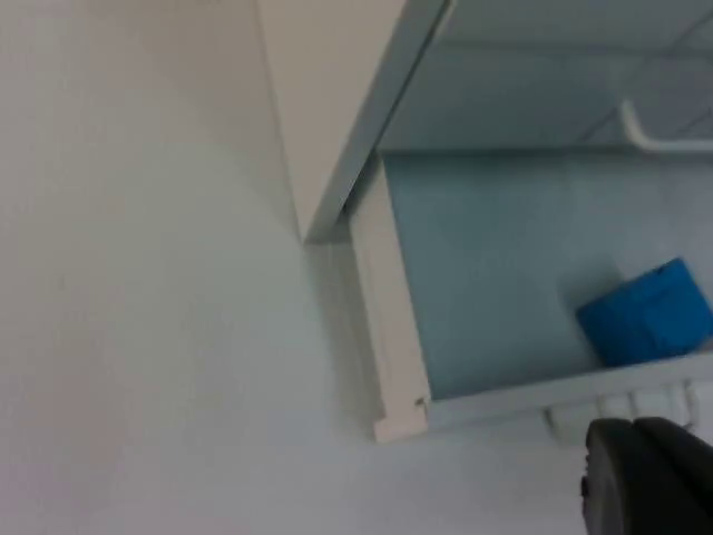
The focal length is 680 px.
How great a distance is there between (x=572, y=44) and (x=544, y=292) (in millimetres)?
196

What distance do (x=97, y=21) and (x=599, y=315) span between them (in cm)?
36.9

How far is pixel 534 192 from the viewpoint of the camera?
475 millimetres

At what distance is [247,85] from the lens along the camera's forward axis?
0.455 m

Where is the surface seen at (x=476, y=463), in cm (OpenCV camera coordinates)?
(6.7, 10.6, 39.6)

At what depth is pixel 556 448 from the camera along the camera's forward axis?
416mm

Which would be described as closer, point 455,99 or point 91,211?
point 455,99

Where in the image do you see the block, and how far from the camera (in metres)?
(646, 315), 0.405 metres

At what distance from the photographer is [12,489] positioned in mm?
323

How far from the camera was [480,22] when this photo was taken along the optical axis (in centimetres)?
26.7

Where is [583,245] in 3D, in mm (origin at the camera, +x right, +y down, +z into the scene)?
(155, -24, 479)

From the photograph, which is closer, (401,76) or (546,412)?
(401,76)

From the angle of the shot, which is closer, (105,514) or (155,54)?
(105,514)

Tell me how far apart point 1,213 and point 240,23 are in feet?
0.673

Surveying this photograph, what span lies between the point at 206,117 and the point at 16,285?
0.154 m

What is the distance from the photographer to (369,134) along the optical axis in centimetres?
32.4

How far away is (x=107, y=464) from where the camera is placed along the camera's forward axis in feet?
1.113

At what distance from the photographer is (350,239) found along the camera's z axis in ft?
1.398
